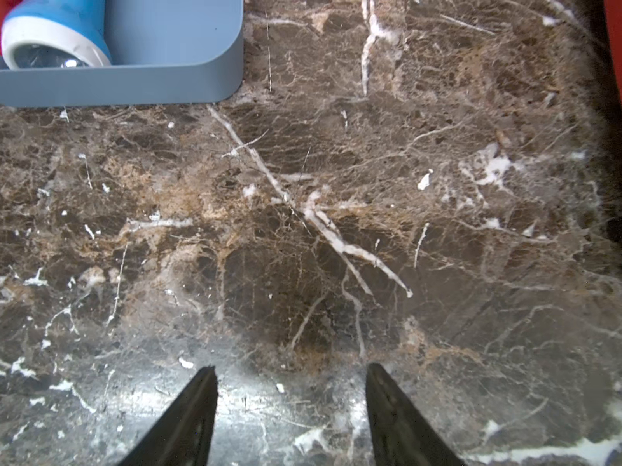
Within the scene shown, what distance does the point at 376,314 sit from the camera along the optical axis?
0.535 ft

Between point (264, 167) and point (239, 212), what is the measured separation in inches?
1.26

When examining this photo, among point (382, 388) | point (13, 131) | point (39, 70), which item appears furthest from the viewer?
point (13, 131)

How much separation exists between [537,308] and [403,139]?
0.416 feet

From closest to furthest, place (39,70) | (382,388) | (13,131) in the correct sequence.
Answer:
(382,388), (39,70), (13,131)

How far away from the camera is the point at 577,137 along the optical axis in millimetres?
188

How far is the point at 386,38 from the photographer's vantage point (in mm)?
188

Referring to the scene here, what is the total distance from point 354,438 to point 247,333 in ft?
0.272

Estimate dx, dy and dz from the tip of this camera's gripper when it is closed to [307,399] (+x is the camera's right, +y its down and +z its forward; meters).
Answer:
(0.004, 0.041, 0.059)

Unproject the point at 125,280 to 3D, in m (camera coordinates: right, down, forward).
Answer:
(-0.116, 0.028, 0.153)

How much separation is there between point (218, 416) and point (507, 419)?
16.8cm

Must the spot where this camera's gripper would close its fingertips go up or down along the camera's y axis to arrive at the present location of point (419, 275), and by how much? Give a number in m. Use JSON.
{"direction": "up", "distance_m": 0.025}

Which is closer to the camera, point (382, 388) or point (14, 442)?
point (382, 388)

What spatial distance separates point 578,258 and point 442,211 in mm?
87

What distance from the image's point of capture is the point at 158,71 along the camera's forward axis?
13.5 centimetres

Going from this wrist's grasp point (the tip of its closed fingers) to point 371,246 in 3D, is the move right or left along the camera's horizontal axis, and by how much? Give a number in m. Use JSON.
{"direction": "right", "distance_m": 0.045}

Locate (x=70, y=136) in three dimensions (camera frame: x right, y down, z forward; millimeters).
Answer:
(-161, -61, 162)

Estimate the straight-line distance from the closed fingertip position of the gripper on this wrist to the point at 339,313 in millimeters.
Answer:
71

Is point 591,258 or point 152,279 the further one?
point 591,258

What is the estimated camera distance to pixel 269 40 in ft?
0.596

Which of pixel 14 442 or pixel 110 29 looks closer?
pixel 14 442

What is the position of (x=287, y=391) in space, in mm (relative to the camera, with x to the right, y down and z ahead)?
(-14, 87, 153)

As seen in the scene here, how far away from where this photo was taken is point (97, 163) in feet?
0.529

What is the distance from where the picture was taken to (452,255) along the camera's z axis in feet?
0.562

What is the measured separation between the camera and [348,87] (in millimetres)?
181

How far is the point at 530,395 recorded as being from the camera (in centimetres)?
16.4

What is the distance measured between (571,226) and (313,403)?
0.628 ft
